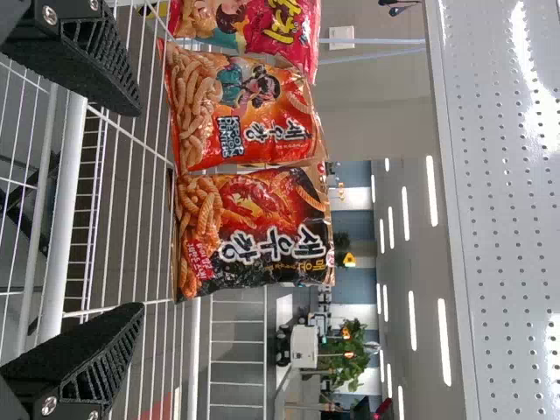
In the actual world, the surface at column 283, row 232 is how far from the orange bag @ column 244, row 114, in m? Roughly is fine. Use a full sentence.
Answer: The distance separating the surface at column 283, row 232 and the orange bag @ column 244, row 114 is roughly 0.16 m.
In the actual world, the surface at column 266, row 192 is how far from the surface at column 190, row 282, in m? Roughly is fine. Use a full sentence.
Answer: The distance separating the surface at column 266, row 192 and the surface at column 190, row 282 is roughly 0.14 m.
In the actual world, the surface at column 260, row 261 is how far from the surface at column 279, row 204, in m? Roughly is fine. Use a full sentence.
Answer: The distance separating the surface at column 260, row 261 and the surface at column 279, row 204 is roughly 0.07 m.
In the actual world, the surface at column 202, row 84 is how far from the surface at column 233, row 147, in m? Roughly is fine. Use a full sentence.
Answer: The distance separating the surface at column 202, row 84 and the surface at column 233, row 147 is roughly 0.08 m.
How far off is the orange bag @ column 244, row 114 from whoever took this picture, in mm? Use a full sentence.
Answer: Relative to the camera, the orange bag @ column 244, row 114 sits at a depth of 445 mm.
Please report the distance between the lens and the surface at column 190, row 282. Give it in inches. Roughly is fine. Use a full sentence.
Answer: Seen from the camera, the surface at column 190, row 282 lies at a depth of 16 in.
